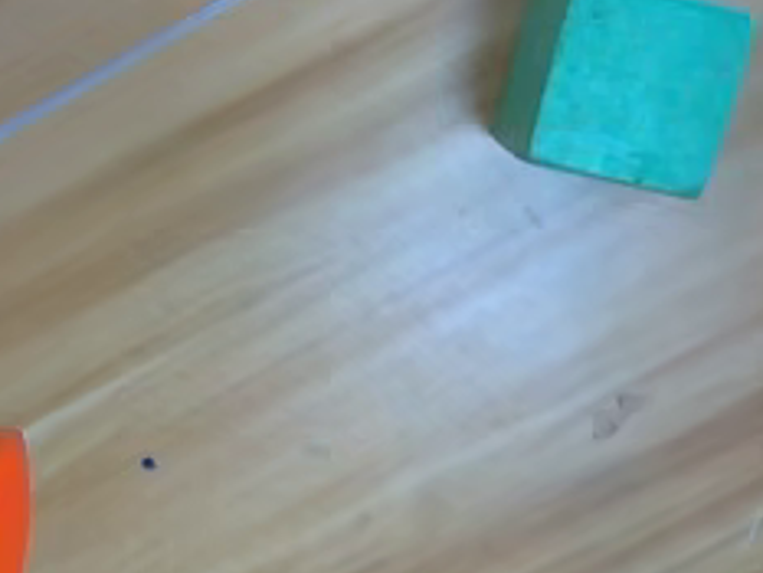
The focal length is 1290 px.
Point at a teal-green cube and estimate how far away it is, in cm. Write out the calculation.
Position in the image: (627, 76)
Edge pixels: (516, 55), (732, 109)
Apparent size = sqrt((732 - 516)^2 + (109 - 55)^2) = 223 px
Actual size: about 4.8 cm
Distance = focal length * actual size / apparent size = 1290 * 4.8 / 223 = 27.8 cm
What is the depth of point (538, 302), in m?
0.326
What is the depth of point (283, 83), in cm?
30.4
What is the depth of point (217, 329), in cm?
32.3
